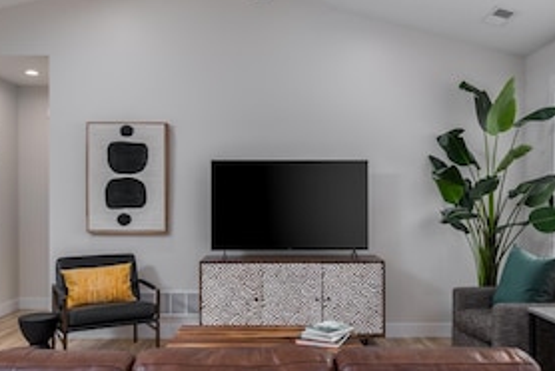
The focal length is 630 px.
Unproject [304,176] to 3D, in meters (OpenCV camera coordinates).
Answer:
(0.24, -0.06, 5.51)

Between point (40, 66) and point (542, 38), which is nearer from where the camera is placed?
point (542, 38)

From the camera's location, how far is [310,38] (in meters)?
5.84

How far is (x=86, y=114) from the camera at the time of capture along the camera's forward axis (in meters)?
5.80

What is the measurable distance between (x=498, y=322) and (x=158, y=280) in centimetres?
305

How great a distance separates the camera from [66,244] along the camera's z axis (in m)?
5.74

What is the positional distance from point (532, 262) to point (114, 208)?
3540 mm

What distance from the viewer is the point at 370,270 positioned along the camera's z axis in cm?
519

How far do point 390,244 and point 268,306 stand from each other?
1.30m

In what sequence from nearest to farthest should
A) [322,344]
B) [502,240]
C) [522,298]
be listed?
[322,344] < [522,298] < [502,240]

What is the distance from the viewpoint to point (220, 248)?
5504mm

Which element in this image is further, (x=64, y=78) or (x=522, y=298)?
(x=64, y=78)

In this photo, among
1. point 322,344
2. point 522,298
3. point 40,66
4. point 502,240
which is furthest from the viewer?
point 40,66

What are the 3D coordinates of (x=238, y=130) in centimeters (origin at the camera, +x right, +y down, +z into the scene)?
(-34, -47, 579)

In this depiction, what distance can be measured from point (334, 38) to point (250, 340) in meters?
3.14

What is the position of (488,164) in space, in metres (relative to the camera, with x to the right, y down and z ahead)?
(1.92, -0.18, 5.68)

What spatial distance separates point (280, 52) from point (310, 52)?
269 mm

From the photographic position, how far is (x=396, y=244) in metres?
5.69

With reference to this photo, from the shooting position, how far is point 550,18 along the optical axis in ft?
16.0

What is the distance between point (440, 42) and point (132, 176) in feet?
9.91

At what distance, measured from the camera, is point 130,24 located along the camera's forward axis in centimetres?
587

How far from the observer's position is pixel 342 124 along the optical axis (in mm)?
5777

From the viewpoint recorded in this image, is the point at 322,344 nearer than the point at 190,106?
Yes
